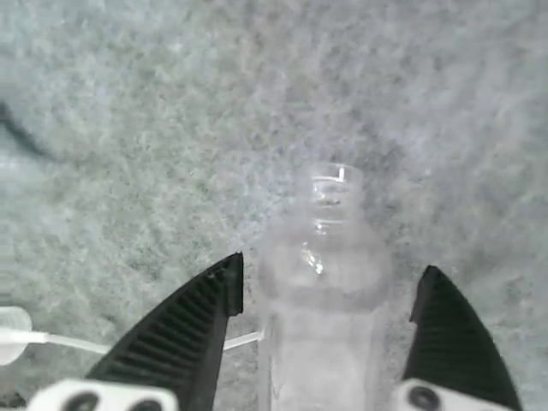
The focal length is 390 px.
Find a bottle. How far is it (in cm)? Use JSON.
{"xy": [324, 331], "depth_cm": 16.4}
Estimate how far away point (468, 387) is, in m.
0.078
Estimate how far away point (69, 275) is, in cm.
15.8
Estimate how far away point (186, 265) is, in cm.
15.4
